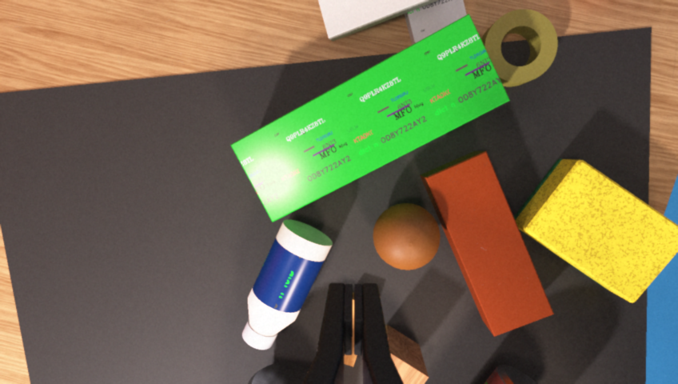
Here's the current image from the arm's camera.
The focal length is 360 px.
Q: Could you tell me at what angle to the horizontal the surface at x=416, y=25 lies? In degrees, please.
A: 1°
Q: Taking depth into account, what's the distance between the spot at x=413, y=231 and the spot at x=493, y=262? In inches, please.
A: 3.2 inches
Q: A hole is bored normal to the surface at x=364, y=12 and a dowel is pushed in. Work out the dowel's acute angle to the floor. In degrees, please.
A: 78°
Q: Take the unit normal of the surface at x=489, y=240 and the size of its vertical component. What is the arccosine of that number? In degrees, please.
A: 0°
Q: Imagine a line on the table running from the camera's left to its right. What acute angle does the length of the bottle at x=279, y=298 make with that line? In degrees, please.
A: 64°
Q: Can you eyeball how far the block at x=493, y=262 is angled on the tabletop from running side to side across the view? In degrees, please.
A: 66°
